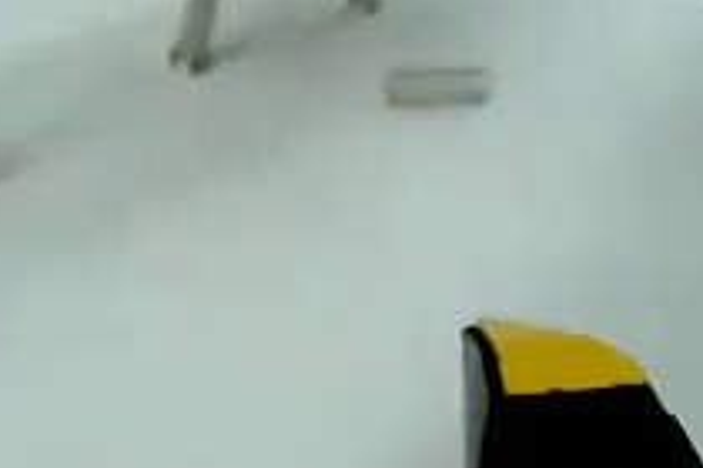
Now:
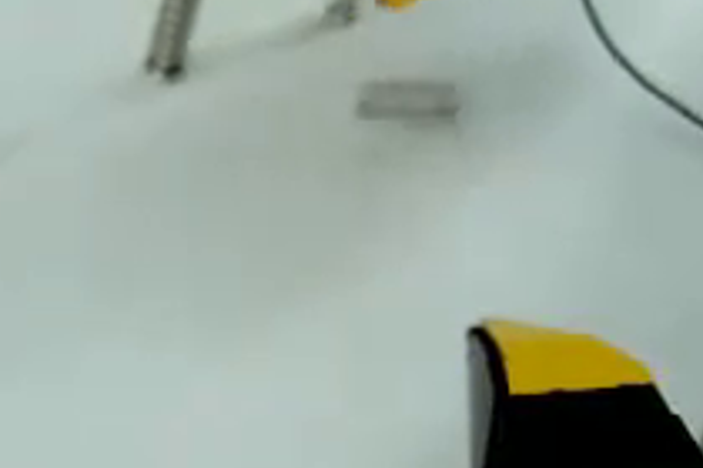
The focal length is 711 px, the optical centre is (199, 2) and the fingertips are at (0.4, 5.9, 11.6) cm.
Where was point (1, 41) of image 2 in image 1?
[26, 36]
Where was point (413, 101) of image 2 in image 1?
[441, 88]
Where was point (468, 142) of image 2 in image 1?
[495, 127]
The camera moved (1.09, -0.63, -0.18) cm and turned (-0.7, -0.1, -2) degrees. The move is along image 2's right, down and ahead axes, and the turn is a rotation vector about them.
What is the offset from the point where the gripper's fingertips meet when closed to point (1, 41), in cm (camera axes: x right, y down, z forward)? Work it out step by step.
Same point in image 1: (26, 36)
Lens distortion: too large to triangulate
Depth ~ 29.6 cm
Right of the camera ~ -8.5 cm
Down from the camera ~ 1.7 cm
From the fingertips = (right, down, depth) - fingertips = (-8.5, 1.7, 29.6) - (0.4, 5.9, 11.6) = (-8.9, -4.2, 18.0) cm
Between the fingers? no
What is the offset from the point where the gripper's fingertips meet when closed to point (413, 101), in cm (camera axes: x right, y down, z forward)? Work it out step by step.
Same point in image 1: (441, 88)
Lens distortion: too large to triangulate
Depth ~ 30.7 cm
Right of the camera ~ 9.6 cm
Down from the camera ~ 4.4 cm
From the fingertips = (right, down, depth) - fingertips = (9.6, 4.4, 30.7) - (0.4, 5.9, 11.6) = (9.2, -1.5, 19.1) cm
Between the fingers? no
